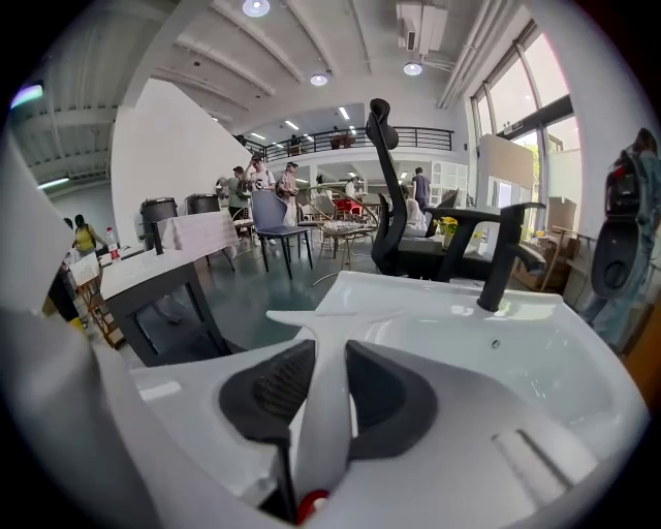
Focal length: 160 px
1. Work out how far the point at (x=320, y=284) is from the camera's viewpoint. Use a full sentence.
The point at (x=320, y=284) sits 133.3 cm from the camera.
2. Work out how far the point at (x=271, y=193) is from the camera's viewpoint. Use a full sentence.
The point at (x=271, y=193) sits 150.4 cm from the camera.
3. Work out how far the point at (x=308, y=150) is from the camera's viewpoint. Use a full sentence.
The point at (x=308, y=150) sits 551.5 cm from the camera.
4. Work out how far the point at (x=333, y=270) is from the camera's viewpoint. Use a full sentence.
The point at (x=333, y=270) sits 162.4 cm from the camera.
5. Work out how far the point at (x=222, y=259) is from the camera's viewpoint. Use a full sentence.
The point at (x=222, y=259) sits 199.0 cm from the camera.
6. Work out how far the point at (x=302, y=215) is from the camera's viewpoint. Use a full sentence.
The point at (x=302, y=215) sits 201.5 cm from the camera.
